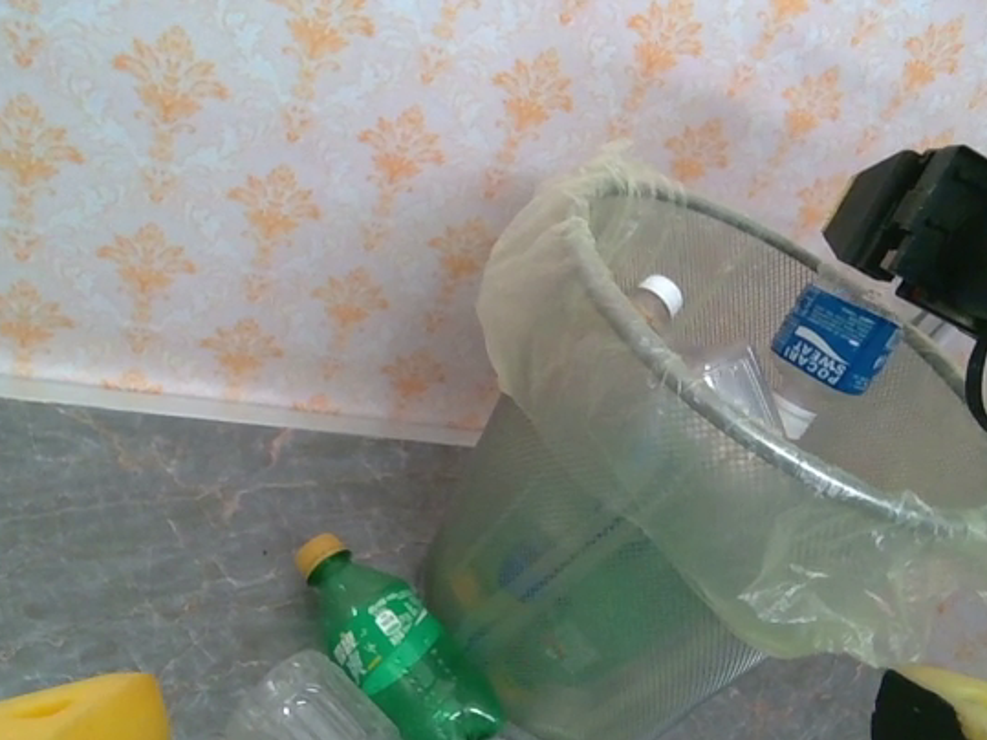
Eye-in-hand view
Prompt: If the image were rotated by 180 degrees, would the green bottle at pixel (381, 636) lie to the right or left of the white cap at pixel (658, 284)?
Response: right

Prompt: If someone behind the camera can't find the white cap at pixel (658, 284), should I say check to the left or right of the yellow cap at pixel (321, 548)?
Response: right

Prompt: To push the green bottle at pixel (381, 636) away from the gripper, which side of it should your hand go on, left or right, as seen from the camera?
Response: right

Prompt: If the screen darkens row by row starting at the top, which of the yellow cap at pixel (321, 548) or the white cap at pixel (658, 284) goes dark first?
Response: the white cap

Prompt: If y grows downward from the top of the photo, does the white cap at pixel (658, 284) have a smaller y than the green bottle at pixel (381, 636)?
Response: yes

Prompt: Would the horizontal pixel coordinate of the centre be larger than that of the yellow cap at pixel (321, 548)?
Response: yes

